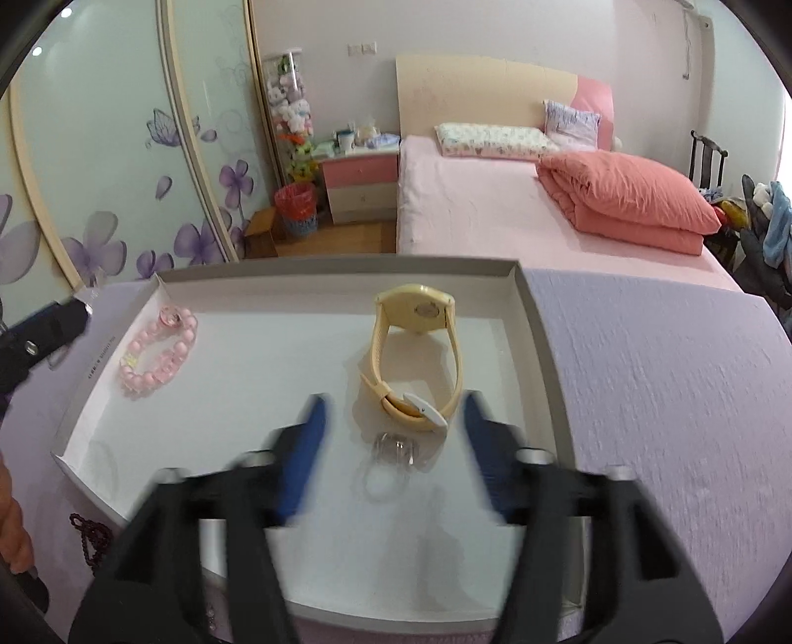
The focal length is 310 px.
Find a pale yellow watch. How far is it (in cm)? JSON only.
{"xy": [414, 307], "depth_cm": 17.5}
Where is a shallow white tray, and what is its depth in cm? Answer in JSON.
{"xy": [377, 551], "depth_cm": 11.0}
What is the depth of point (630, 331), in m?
0.19
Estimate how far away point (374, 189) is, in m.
1.67
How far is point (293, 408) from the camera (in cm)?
16.6
